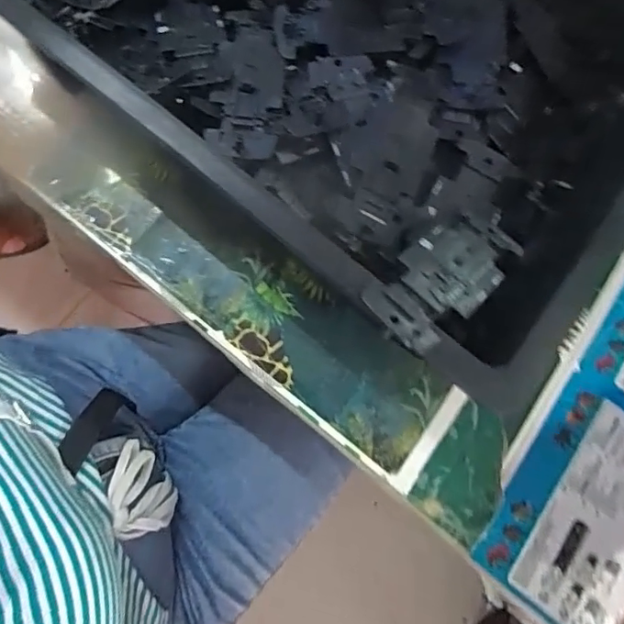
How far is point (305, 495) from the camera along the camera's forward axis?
49.2cm

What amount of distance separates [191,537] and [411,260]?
0.34m

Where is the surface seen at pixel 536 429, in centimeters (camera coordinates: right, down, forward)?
(14.6, 7.2, 38.5)

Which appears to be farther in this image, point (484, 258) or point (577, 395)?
point (577, 395)

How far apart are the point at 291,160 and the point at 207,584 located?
14.80 inches

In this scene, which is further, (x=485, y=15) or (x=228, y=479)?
(x=228, y=479)

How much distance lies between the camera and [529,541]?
376 millimetres

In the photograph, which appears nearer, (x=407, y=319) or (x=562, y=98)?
(x=407, y=319)

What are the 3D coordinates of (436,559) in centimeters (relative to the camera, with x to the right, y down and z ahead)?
(24.1, 48.5, 120.0)

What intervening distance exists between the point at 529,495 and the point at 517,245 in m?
0.16

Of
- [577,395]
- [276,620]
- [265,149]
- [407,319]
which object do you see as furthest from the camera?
[276,620]

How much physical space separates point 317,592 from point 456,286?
39.32 inches

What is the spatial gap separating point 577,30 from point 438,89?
5.27 inches

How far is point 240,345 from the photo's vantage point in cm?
36.8

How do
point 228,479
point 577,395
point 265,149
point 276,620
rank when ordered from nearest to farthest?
point 265,149
point 577,395
point 228,479
point 276,620

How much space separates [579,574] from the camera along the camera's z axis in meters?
0.38

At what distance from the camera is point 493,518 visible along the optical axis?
37.3 centimetres

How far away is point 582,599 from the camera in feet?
1.23

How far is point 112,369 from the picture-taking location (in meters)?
0.52

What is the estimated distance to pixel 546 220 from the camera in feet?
1.21

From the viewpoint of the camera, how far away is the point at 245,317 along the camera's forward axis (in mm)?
370

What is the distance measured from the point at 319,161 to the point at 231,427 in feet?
0.95

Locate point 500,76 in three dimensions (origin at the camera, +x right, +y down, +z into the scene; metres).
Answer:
(0.134, -0.171, 0.367)
